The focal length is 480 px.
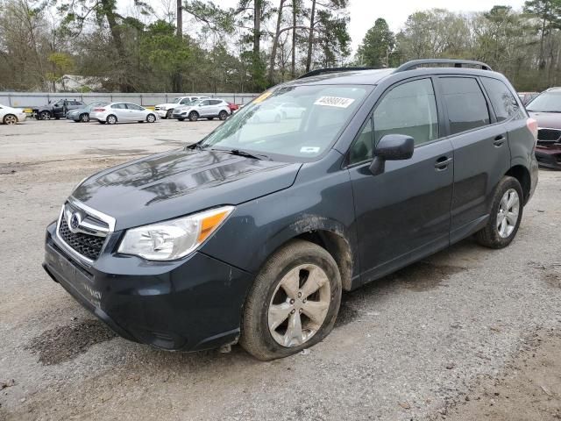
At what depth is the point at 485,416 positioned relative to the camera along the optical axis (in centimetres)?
248

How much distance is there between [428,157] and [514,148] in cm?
154

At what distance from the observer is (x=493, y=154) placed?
445 centimetres

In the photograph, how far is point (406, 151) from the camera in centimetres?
317

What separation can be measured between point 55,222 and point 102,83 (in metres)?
46.6

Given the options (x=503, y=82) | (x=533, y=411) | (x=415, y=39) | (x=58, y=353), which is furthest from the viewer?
(x=415, y=39)

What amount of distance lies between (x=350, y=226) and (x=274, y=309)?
30.2 inches

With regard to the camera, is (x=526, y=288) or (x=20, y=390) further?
(x=526, y=288)

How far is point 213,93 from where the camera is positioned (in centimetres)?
4991

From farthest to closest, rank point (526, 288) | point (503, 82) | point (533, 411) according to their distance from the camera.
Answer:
1. point (503, 82)
2. point (526, 288)
3. point (533, 411)

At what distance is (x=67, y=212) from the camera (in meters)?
3.14

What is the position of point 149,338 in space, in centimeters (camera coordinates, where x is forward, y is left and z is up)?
(255, 70, -68)

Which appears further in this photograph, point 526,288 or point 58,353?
point 526,288

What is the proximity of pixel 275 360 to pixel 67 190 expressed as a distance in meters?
6.30

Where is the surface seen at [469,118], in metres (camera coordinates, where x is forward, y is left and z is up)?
(4.31, -1.70, 0.83)

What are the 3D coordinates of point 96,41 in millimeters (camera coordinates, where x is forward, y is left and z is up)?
(43531, 16711, 15355)

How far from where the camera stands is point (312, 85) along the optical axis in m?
4.05

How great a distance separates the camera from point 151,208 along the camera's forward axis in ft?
8.57

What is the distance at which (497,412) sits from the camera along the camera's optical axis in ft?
8.25

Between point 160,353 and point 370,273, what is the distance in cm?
153

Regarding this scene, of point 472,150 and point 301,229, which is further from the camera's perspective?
point 472,150

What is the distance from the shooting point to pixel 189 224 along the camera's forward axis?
8.32 feet

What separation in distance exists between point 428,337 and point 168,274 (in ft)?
6.05
